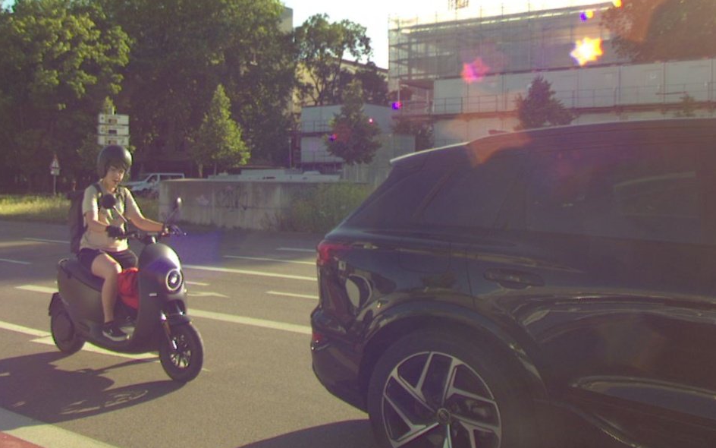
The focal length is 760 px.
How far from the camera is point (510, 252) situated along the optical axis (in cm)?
331

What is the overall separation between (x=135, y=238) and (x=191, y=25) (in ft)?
247

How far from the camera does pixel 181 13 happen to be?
7658 centimetres

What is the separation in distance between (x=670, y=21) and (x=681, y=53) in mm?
3865

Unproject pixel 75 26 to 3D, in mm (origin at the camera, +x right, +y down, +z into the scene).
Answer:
(-23518, -15868, 59507)

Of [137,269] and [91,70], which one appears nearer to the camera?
[137,269]

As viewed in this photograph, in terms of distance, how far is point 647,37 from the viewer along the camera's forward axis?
201 ft

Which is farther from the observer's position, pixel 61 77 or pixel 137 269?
pixel 61 77

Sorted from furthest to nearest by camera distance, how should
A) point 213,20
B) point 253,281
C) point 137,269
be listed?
point 213,20
point 253,281
point 137,269

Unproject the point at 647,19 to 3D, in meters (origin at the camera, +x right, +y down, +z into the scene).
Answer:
(22.22, -15.63, 61.66)

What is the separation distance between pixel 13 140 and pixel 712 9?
55001 mm

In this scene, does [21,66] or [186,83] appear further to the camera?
[186,83]

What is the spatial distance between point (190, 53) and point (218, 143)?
34.8 m

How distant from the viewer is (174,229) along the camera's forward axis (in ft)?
18.3

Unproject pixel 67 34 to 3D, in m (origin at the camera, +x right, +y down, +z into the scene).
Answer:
(-25.07, -15.82, 61.57)

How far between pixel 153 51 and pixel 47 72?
15985mm

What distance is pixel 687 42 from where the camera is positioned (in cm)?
5377

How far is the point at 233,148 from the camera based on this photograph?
41.1m

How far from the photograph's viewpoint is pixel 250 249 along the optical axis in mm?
14074

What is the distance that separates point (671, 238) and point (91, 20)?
7256cm

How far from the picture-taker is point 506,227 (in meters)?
3.47

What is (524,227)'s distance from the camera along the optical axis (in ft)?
11.1

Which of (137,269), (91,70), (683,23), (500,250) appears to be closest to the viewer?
(500,250)
